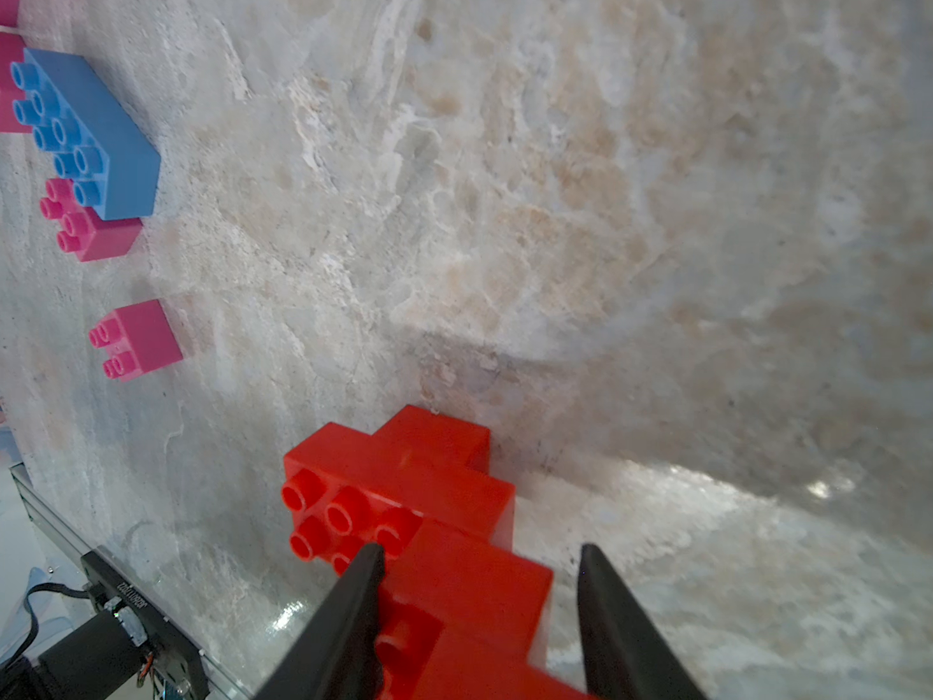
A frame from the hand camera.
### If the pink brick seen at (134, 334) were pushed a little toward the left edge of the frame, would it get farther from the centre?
yes

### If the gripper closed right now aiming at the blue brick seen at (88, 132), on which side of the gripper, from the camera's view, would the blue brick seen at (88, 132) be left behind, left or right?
left

